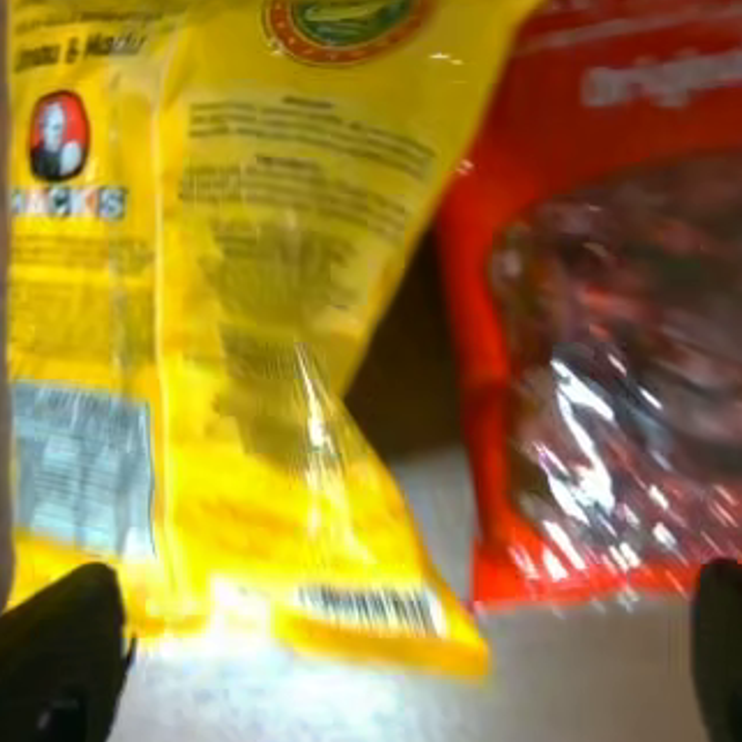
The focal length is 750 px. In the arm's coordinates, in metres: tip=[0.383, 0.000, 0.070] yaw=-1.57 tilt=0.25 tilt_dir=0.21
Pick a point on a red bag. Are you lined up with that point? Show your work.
Red bag: pixel (715, 315)
Going straight down, the gripper lands at: (407, 526)
Gap right in the image ≈ 0.055 m
Gap up in the image ≈ 0.033 m
Image right, in the arm's axes = (cos(yaw), sin(yaw)) = (cos(-1.57), sin(-1.57)) = (0.001, -1.000)
Image up, in the arm's axes = (-sin(yaw), cos(yaw)) = (1.000, 0.001)
Move = gap right × image right + gap up × image up = 0.055 × (0.001, -1.000) + 0.033 × (1.000, 0.001) = (0.033, -0.055) m
New position = tip + move = (0.383, 0.000) + (0.033, -0.055) = (0.416, -0.055) m
Distance to move = √(0.033² + (-0.055)²) = 0.064 m
Lined up (within 0.02 m)? 0.064 ≥ 0.02, so no
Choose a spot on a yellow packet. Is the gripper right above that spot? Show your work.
Yellow packet: pixel (253, 72)
Going straight down, the gripper lands at: (407, 526)
Gap right in the image ≈ -0.026 m
Gap up in the image ≈ 0.073 m
Image right, in the arm's axes = (cos(yaw), sin(yaw)) = (cos(-1.57), sin(-1.57)) = (0.001, -1.000)
Image up, in the arm's axes = (-sin(yaw), cos(yaw)) = (1.000, 0.001)
Move = gap right × image right + gap up × image up = -0.026 × (0.001, -1.000) + 0.073 × (1.000, 0.001) = (0.073, 0.026) m
New position = tip + move = (0.383, 0.000) + (0.073, 0.026) = (0.456, 0.026) m
Distance to move = √(0.073² + 0.026²) = 0.077 m
Lined up (within 0.02 m)? 0.077 ≥ 0.02, so no
